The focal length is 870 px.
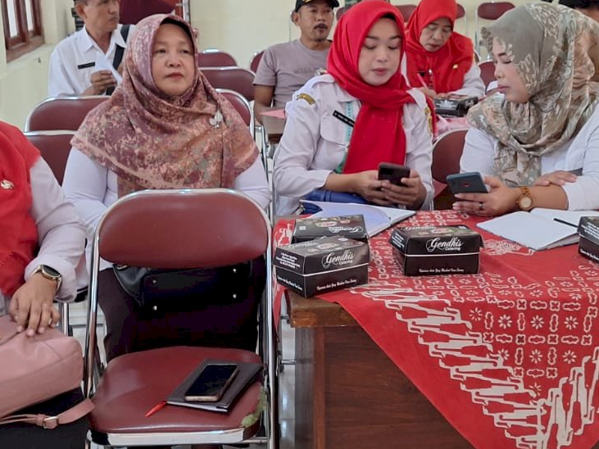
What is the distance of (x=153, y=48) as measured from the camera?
2.27m

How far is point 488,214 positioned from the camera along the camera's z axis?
7.09 ft

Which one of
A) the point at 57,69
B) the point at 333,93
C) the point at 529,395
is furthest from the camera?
the point at 57,69

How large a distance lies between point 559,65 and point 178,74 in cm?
101

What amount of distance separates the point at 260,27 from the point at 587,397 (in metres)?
7.25

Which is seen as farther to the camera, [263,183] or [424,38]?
[424,38]

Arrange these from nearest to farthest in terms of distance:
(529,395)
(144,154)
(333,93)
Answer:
(529,395) < (144,154) < (333,93)

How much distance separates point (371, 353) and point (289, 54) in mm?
2680

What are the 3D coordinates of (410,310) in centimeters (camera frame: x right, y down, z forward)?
(21, 16, 166)

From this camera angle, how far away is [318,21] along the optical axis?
4091 mm

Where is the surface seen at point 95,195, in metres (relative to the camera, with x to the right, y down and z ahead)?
(-0.55, -0.08, 2.36)

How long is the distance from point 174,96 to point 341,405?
3.24ft

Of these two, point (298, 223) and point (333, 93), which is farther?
point (333, 93)

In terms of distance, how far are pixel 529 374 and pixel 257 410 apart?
0.56 m

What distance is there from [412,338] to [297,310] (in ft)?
0.76

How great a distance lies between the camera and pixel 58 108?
333cm

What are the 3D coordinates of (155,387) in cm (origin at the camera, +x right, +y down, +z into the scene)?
(-32, 36, 193)

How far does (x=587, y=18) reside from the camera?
242cm

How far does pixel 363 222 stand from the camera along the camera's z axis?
1.95 metres

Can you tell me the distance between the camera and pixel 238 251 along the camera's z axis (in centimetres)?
207

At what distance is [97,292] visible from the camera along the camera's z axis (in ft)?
6.83

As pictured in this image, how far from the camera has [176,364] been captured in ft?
6.73

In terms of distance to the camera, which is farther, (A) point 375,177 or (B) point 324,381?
(A) point 375,177
